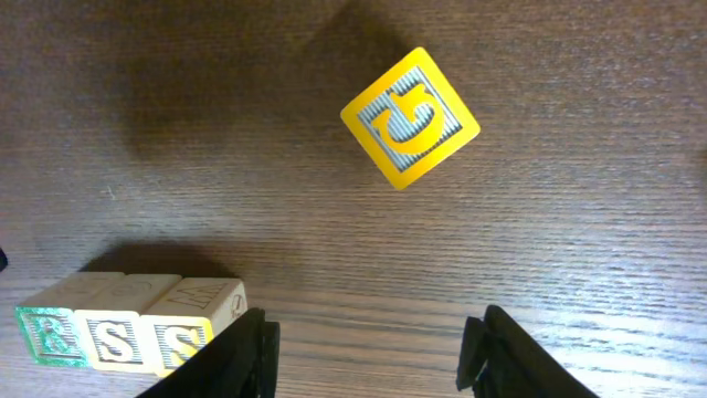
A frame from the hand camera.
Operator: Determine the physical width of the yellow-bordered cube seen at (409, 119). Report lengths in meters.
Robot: 0.030
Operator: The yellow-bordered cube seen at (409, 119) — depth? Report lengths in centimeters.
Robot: 10.5
